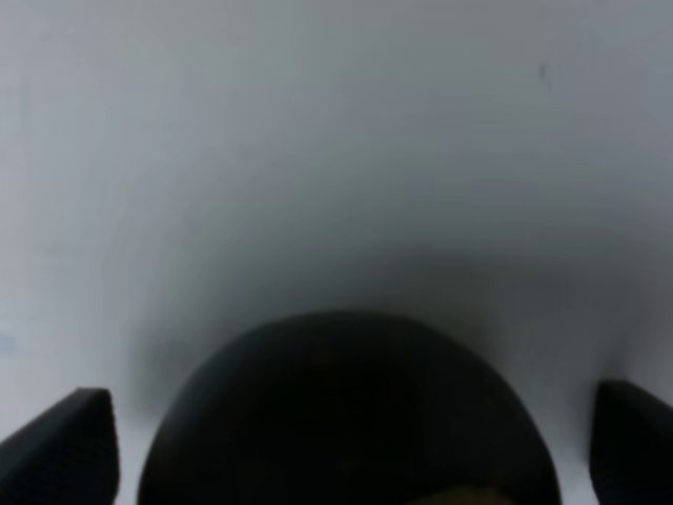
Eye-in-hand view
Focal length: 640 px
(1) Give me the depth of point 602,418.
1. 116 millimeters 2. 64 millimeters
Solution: 1
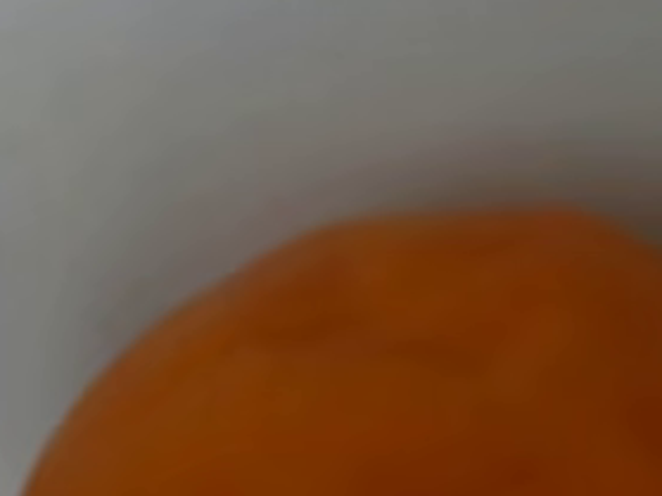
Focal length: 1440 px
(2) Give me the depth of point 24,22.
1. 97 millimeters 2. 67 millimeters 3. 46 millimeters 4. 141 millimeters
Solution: 4
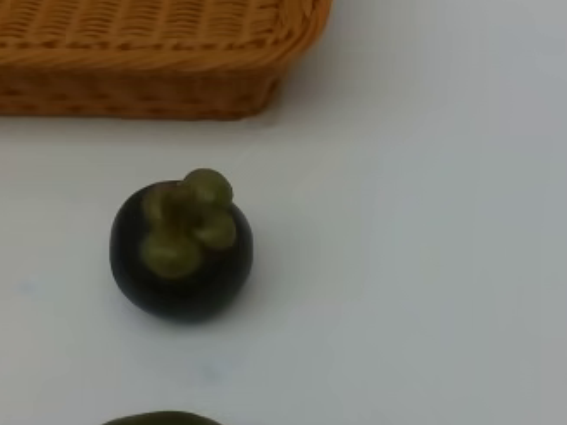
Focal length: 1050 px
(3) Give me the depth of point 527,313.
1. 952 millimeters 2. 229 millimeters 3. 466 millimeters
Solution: 3
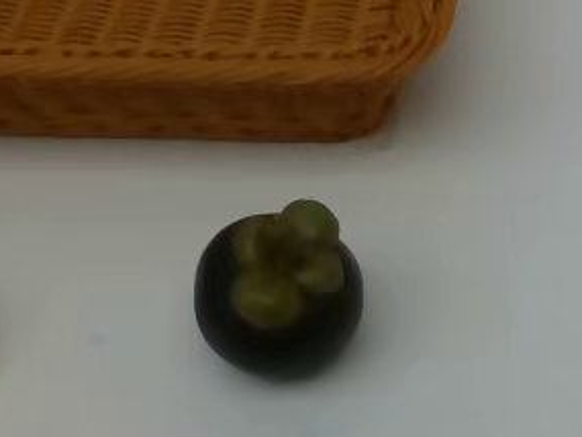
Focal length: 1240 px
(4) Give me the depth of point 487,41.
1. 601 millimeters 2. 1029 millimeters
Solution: 1
